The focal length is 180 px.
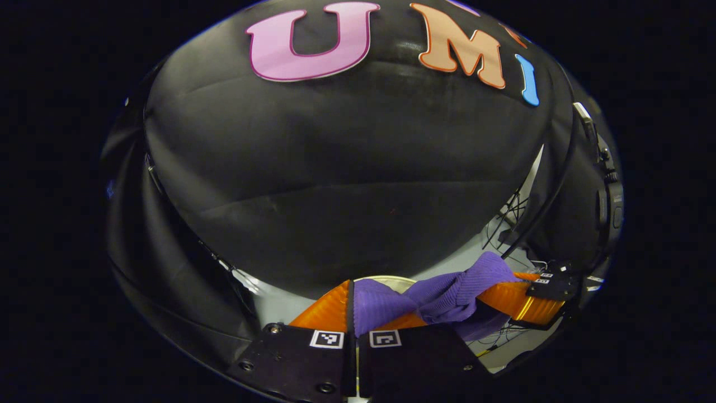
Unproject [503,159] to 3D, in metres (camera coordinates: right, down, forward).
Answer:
(0.452, -0.157, 0.402)

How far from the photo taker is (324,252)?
54.5 centimetres

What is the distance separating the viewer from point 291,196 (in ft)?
1.350

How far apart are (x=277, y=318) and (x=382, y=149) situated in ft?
2.727

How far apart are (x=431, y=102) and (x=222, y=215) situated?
60.7 centimetres

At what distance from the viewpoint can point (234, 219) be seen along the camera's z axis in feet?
1.319

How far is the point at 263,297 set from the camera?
642mm

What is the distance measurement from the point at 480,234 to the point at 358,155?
1081 mm

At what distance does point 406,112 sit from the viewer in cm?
32.7

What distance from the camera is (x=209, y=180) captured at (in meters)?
0.330

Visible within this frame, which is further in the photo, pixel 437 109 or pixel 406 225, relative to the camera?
pixel 406 225

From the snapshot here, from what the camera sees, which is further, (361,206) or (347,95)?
(361,206)

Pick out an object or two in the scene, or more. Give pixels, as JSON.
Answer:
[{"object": "purple garment", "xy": [447, 294]}]

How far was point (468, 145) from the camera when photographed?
0.390 m

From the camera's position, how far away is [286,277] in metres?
0.570

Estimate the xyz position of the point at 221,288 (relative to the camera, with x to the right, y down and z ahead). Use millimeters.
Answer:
(-518, 366, 460)

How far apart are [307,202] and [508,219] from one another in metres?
1.365
